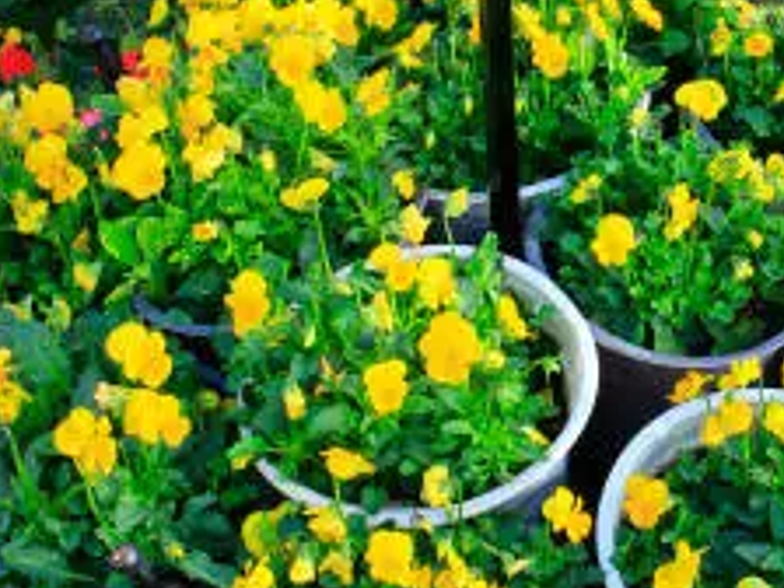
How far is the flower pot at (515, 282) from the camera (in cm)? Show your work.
Opposite edges: (546, 274), (367, 522)
Physical size ≈ 31.0 cm
Size in the image = √((546 − 367)² + (522 − 274)²) = 306 px
Focal length ≈ 1600 px
Depth = focal length × physical size ÷ size in the image = 1600 × 31.0 ÷ 306 = 162.1 cm
